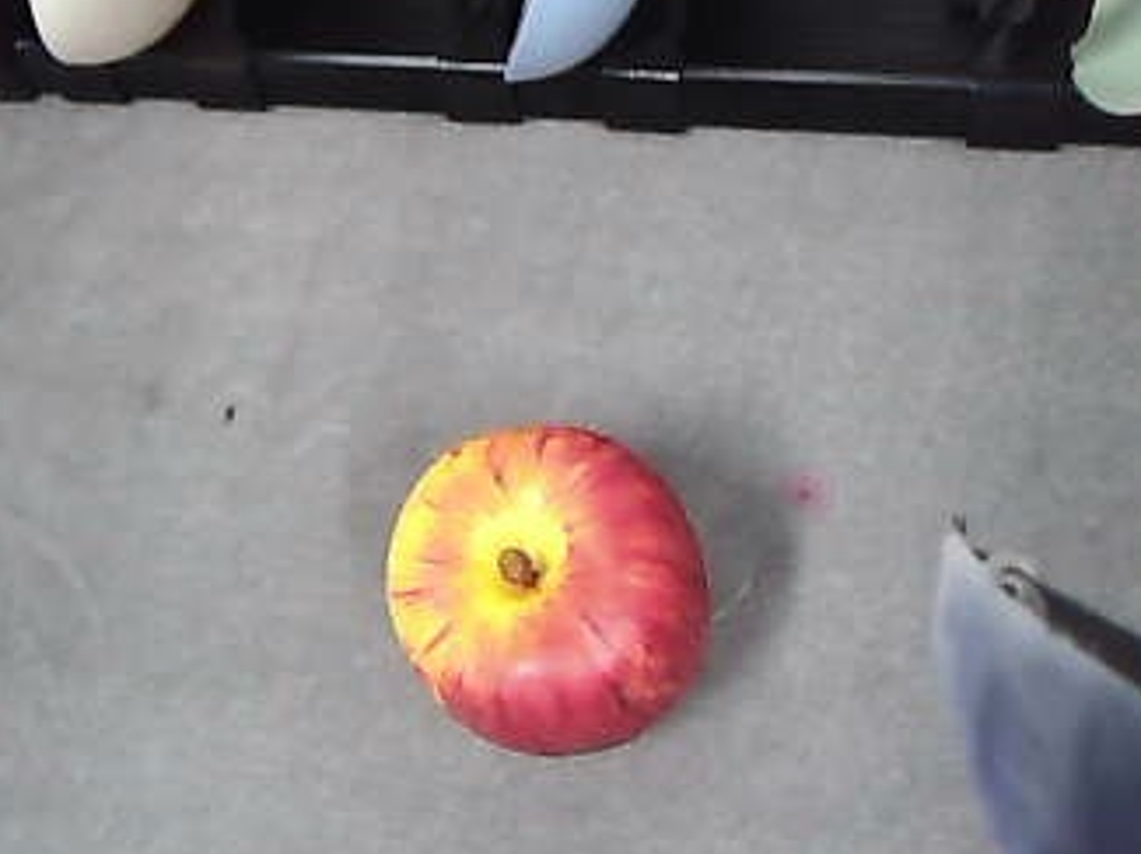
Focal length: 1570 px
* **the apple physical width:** 7.0 centimeters
